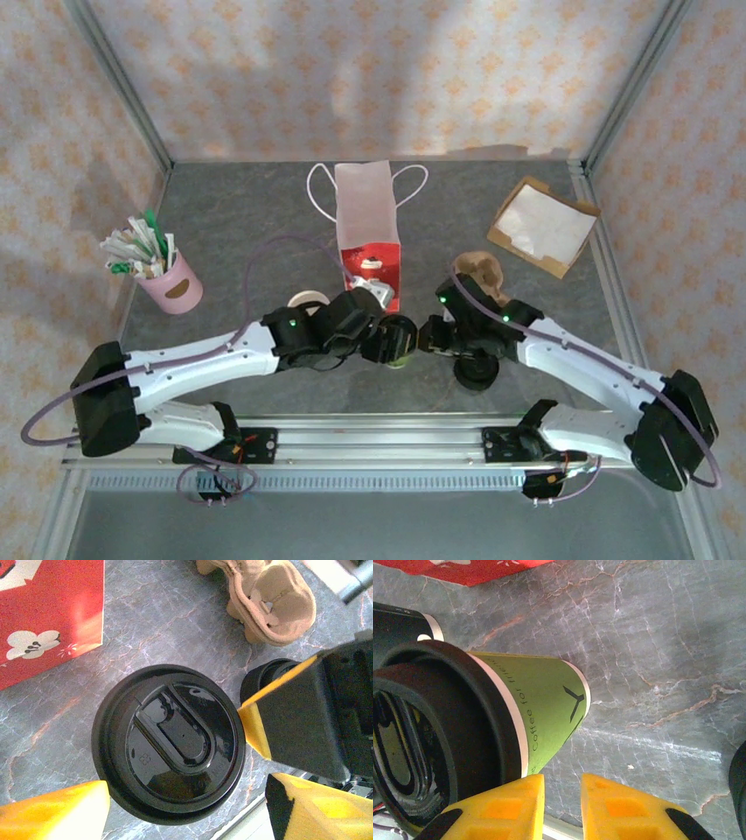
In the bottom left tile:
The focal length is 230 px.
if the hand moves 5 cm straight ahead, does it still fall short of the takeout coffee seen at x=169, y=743 No.
